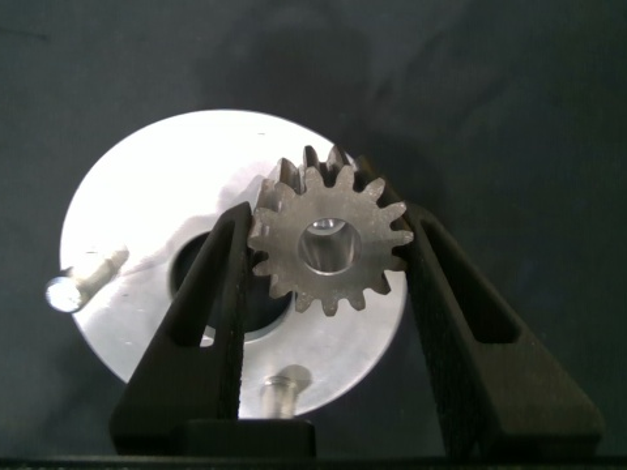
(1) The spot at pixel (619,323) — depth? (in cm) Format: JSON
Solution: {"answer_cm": 18.3}
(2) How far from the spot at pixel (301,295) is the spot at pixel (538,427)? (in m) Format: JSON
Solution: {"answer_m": 0.058}
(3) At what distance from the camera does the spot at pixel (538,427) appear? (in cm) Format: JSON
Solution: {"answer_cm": 6.5}
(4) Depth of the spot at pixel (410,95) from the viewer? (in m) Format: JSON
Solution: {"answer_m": 0.151}
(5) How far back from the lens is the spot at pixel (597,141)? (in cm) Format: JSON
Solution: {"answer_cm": 15.7}
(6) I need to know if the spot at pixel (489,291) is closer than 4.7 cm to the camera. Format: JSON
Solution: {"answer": false}
